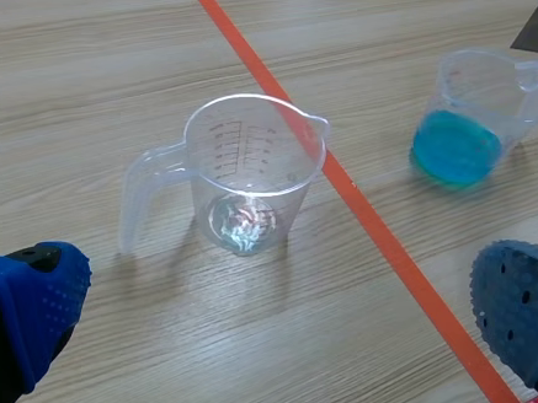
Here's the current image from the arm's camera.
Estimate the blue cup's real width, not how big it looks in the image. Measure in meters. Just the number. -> 0.079
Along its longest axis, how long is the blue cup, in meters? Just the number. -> 0.113
